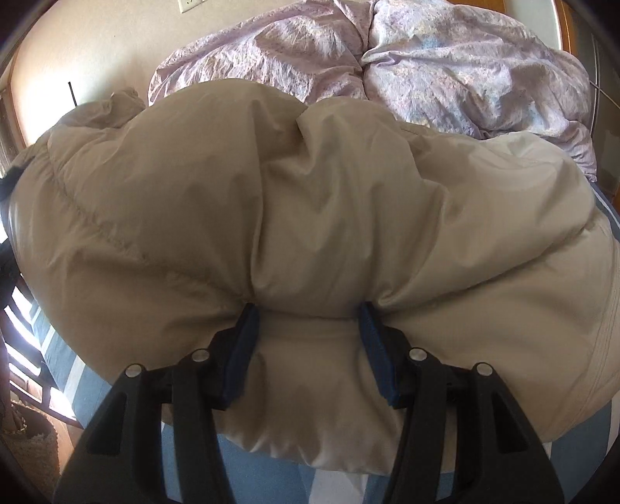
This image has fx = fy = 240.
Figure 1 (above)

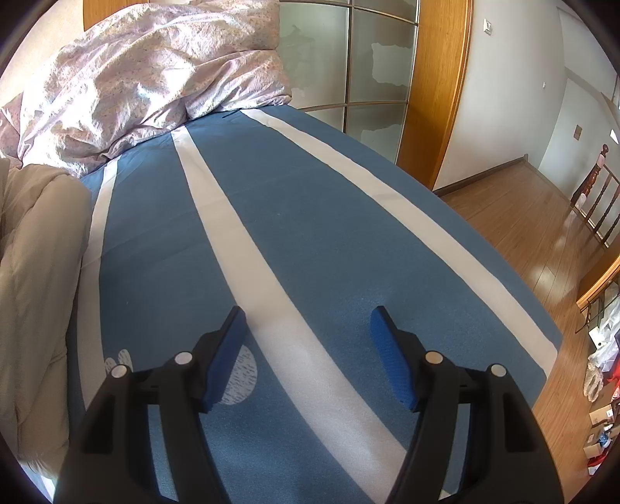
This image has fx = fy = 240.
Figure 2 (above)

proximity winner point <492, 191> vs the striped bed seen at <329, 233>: the striped bed seen at <329, 233>
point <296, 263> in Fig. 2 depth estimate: 0.151 m
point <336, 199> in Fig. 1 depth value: 0.096 m
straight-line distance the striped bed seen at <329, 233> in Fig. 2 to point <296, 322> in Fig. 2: 0.071 m
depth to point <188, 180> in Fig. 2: 0.220 m
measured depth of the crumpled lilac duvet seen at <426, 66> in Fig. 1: 0.282 m
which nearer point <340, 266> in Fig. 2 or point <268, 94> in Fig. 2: point <340, 266> in Fig. 2
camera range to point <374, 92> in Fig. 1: 0.345 m
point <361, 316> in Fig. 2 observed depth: 0.127 m
